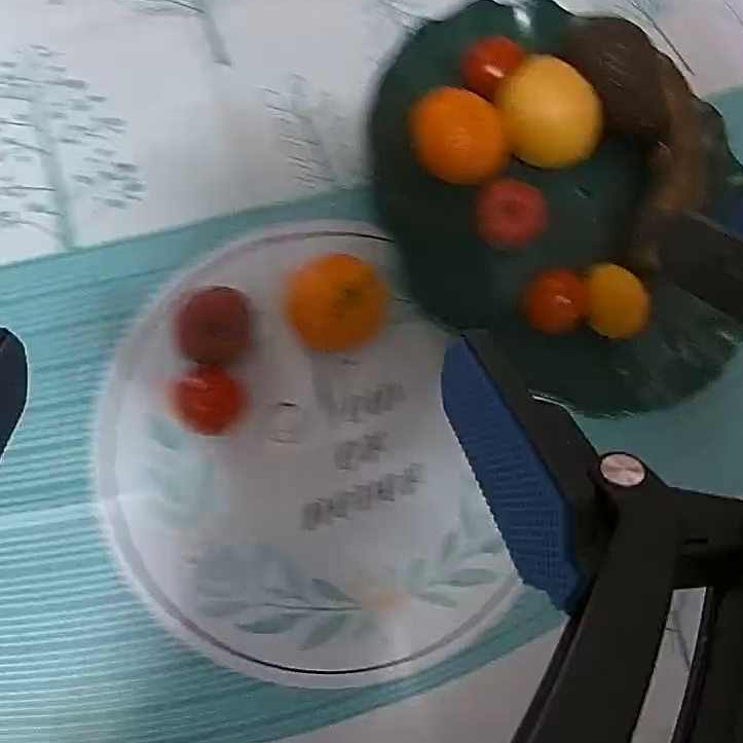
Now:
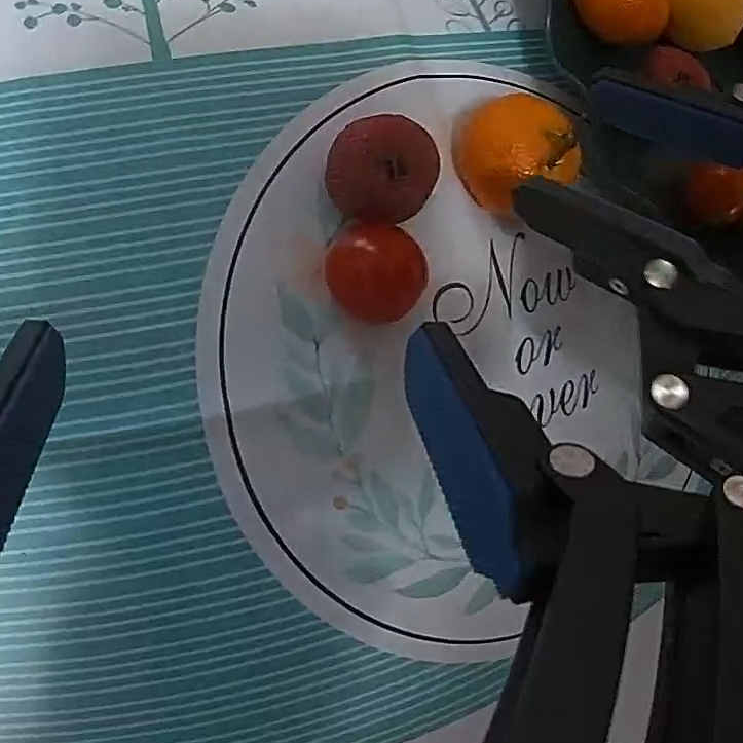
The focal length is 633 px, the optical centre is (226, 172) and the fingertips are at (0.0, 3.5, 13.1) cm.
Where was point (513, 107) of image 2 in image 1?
[322, 268]
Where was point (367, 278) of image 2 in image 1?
[203, 405]
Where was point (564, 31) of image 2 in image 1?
[410, 176]
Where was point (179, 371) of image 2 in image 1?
[81, 467]
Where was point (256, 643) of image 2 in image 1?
[135, 660]
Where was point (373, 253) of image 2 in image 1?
[205, 388]
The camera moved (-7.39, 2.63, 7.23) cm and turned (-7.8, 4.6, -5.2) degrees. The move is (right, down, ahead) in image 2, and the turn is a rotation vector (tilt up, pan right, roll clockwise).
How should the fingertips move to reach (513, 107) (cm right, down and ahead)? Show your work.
Same point in image 1: (322, 268)
Lens distortion: too large to triangulate
Depth by eye ≈ 18.0 cm
Right of the camera ≈ 8.8 cm
Down from the camera ≈ -2.0 cm
Offset = (right, down, depth) - fingertips = (8.8, -2.0, 18.0) - (0.0, 3.5, 13.1) = (8.8, -5.5, 4.9) cm
Between the fingers? no
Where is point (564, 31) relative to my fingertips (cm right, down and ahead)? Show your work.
Same point in image 1: (410, 176)
Lens distortion: too large to triangulate
Depth by eye ≈ 20.7 cm
Right of the camera ≈ 12.6 cm
Down from the camera ≈ -5.2 cm
Offset = (right, down, depth) - fingertips = (12.6, -5.2, 20.7) - (0.0, 3.5, 13.1) = (12.6, -8.7, 7.6) cm
Between the fingers? no
